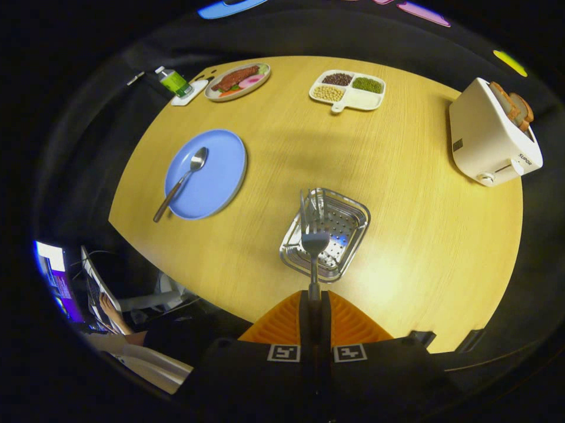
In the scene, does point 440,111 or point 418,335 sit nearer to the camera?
point 418,335

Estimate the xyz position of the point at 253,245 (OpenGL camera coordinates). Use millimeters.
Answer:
(-49, -63, -315)

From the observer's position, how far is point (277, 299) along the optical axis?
28.6cm

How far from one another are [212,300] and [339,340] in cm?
33.1

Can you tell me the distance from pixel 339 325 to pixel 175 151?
53.1 cm

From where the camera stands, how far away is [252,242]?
12.46 inches

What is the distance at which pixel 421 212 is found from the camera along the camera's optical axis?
24.2cm

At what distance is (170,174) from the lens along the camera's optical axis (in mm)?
377

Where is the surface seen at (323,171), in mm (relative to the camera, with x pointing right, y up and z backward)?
(66, 76, -304)

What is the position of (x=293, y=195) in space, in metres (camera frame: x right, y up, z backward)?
(0.017, 0.030, -0.310)

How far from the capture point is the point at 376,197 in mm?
269

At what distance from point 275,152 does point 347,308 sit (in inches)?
12.24

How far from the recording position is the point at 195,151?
38.4 cm

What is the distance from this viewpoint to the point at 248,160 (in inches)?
13.82

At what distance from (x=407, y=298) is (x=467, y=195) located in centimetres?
23.4

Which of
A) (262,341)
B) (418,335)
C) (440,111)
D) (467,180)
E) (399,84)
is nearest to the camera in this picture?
(262,341)

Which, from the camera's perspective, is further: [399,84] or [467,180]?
[399,84]

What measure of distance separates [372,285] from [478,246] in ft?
0.704

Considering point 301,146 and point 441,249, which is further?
point 301,146

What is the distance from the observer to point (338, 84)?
32.8 centimetres

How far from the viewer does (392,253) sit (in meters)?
0.244

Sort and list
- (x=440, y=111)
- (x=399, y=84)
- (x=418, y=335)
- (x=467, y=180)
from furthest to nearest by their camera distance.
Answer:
(x=399, y=84)
(x=440, y=111)
(x=467, y=180)
(x=418, y=335)

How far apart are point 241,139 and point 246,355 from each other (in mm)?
398
